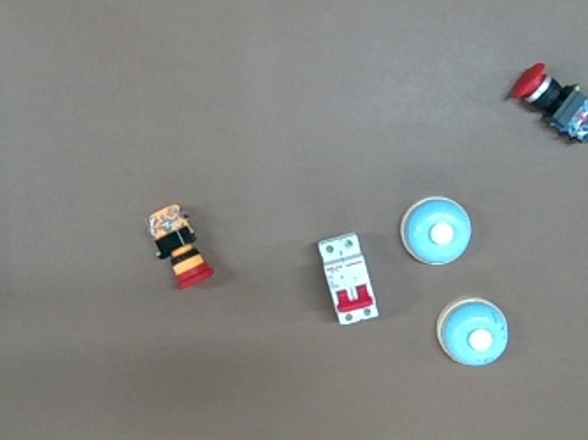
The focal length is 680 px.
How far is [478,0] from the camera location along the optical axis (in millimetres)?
630

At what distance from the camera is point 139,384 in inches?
26.50

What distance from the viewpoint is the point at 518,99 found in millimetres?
636

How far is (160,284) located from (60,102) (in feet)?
0.67

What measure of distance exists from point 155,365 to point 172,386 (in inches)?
1.07

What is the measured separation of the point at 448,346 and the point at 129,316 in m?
0.31

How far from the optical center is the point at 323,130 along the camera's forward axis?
646 millimetres

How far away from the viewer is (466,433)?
0.67m

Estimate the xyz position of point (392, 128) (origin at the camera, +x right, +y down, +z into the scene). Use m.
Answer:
(0.092, -0.086, 0.644)

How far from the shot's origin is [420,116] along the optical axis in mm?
641

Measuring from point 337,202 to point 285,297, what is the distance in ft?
0.34

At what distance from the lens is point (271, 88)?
64.4 cm

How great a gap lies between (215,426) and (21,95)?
0.38m

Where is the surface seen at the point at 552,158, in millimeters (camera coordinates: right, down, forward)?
(240, -57, 640)

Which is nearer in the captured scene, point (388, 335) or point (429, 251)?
point (429, 251)

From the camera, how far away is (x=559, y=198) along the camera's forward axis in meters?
0.64

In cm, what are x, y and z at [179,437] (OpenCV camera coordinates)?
(-11.5, 21.8, 67.6)

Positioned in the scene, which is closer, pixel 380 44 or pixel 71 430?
pixel 380 44

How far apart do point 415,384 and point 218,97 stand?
33.6 cm

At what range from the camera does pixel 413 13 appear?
0.63 m

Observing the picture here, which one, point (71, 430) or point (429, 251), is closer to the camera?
point (429, 251)
